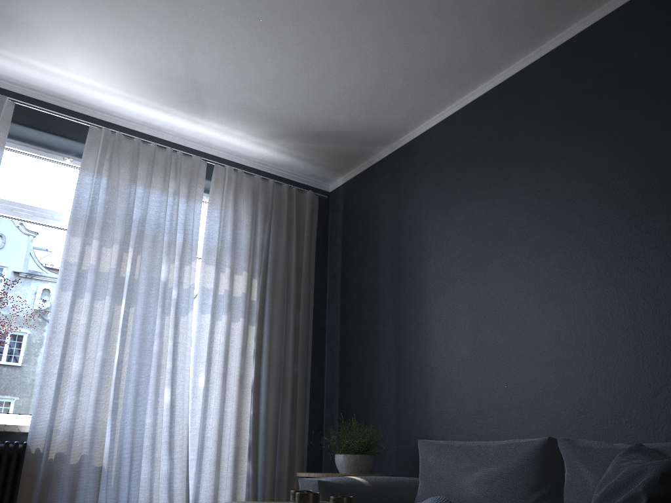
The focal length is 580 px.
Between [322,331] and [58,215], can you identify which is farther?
[322,331]

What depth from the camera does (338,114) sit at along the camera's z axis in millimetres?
4109

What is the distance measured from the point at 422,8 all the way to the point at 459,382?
2.12m

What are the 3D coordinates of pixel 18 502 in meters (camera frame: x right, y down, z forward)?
(-1.71, 1.30, 3.13)

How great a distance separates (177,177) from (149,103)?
538 mm

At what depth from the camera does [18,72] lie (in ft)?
12.3

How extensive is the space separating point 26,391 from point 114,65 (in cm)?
211

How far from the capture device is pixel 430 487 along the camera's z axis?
291 centimetres

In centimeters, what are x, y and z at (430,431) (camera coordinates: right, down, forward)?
(58, 104, 354)

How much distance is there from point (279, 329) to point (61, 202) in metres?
1.76

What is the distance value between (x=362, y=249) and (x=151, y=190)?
1634mm

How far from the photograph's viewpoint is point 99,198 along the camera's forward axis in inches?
150

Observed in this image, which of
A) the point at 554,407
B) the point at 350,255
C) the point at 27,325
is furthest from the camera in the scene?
the point at 350,255

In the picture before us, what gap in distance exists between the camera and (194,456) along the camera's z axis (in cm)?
371

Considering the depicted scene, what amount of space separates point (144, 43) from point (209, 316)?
5.85 ft

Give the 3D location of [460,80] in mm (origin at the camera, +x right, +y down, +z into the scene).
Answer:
(800, -1157, 3722)

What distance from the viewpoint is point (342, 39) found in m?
3.39

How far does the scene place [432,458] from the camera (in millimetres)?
2986

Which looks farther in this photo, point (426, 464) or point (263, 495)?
point (263, 495)

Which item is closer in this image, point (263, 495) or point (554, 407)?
point (554, 407)

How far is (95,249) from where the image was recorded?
146 inches

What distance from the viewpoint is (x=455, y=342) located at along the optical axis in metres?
3.52

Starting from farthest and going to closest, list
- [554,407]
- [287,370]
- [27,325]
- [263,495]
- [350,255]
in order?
1. [350,255]
2. [287,370]
3. [263,495]
4. [27,325]
5. [554,407]
